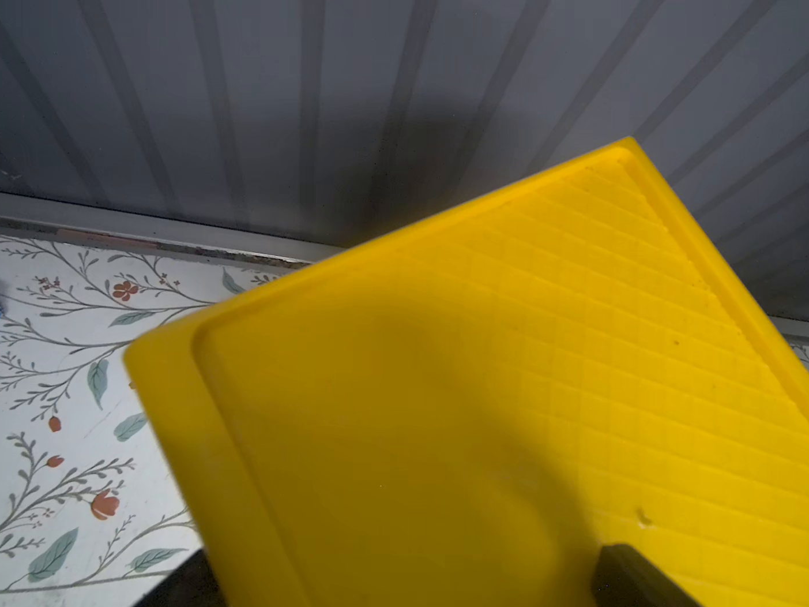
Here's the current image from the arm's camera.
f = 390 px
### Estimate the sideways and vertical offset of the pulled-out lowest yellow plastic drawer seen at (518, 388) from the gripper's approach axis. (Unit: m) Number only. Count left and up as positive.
(-0.030, 0.031)

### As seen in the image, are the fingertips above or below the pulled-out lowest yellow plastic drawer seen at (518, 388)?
below

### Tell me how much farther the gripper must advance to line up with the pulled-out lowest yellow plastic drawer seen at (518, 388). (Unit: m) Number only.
0.027

